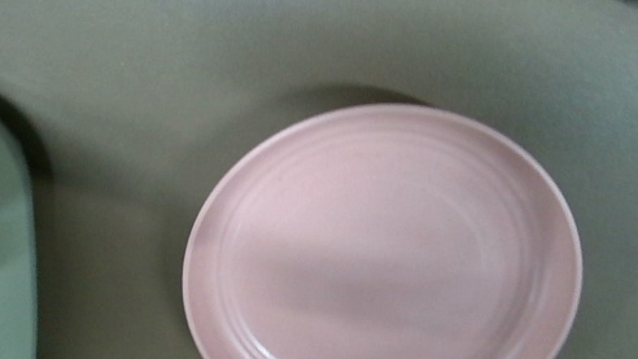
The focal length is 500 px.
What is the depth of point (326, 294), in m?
0.281
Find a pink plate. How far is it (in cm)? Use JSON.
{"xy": [381, 271], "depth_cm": 27.3}
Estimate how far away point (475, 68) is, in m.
0.226
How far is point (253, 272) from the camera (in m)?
0.271
